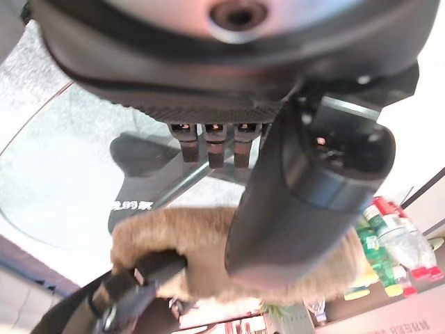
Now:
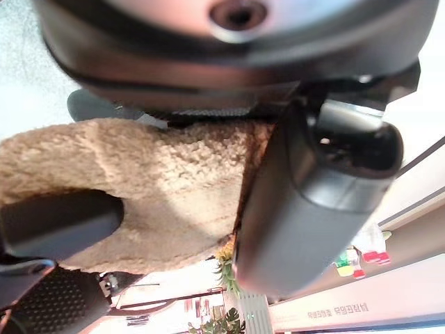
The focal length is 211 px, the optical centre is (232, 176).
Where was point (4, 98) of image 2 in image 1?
[57, 151]
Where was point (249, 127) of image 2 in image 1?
moved
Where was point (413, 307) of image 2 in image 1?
out of view
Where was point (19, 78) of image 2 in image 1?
[69, 134]
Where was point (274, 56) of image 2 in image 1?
on the gripper
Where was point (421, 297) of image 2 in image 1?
out of view
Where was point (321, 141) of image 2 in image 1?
on the gripper
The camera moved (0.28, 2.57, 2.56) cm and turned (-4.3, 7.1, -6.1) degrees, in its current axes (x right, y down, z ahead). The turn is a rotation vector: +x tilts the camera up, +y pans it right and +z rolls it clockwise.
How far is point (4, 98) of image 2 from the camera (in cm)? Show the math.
Same point in image 1: (57, 151)
Lens distortion: too large to triangulate
Estimated depth ≈ 61.0 cm
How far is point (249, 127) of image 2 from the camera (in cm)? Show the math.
Same point in image 1: it moved, so can't triangulate
Estimated depth ≈ 7.8 cm
